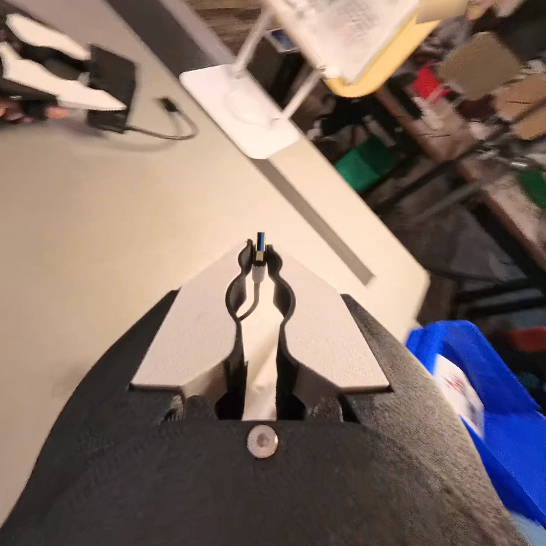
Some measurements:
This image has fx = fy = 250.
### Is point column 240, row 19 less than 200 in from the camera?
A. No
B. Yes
B

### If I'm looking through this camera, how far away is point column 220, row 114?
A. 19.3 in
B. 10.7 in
A

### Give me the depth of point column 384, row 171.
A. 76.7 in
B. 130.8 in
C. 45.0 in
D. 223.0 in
A

